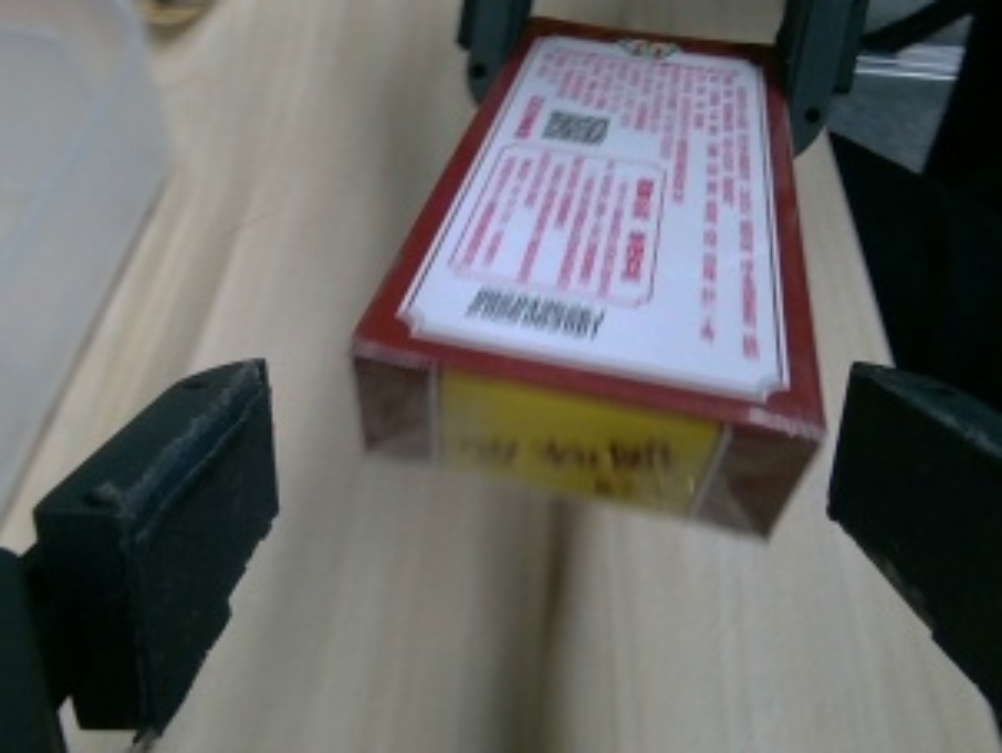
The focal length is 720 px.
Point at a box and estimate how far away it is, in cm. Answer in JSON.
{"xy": [585, 363], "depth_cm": 9.8}
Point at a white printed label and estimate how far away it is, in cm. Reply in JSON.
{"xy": [602, 270], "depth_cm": 11.1}
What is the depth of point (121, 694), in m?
0.065
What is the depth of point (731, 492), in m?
0.098
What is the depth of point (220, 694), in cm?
15.7
